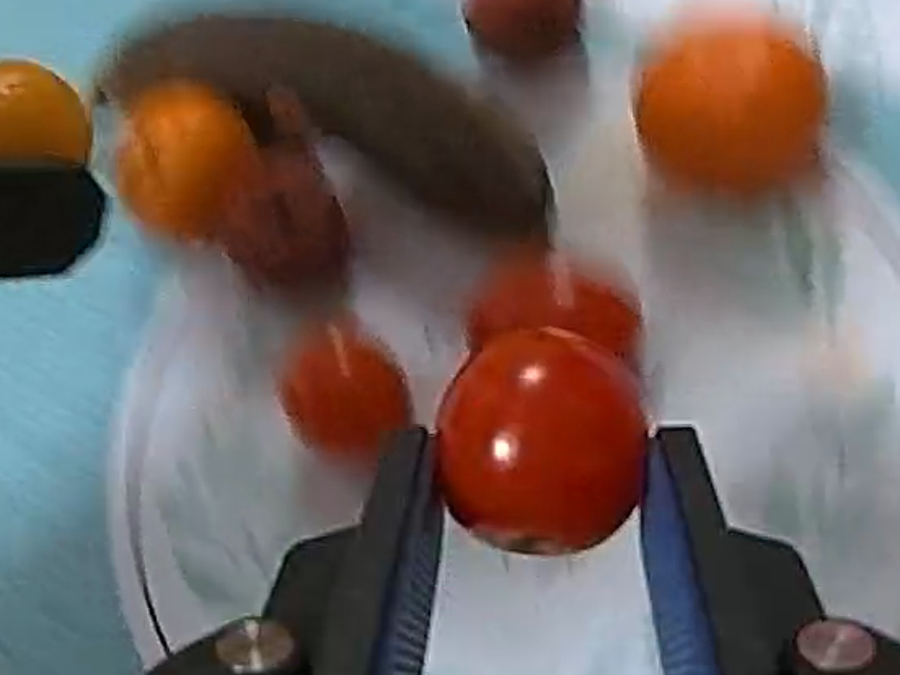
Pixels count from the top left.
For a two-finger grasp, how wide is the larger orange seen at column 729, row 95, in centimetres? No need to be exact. About 4 centimetres, judging by the image.
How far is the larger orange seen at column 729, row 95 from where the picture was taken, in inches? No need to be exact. Maybe 8 inches.
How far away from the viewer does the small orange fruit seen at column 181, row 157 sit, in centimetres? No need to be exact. 23 centimetres from the camera.
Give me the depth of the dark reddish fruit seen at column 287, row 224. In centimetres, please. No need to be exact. Depth: 23 centimetres.
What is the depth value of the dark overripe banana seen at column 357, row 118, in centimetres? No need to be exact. It's about 23 centimetres away.
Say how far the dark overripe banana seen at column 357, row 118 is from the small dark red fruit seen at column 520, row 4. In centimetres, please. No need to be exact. That's roughly 5 centimetres.
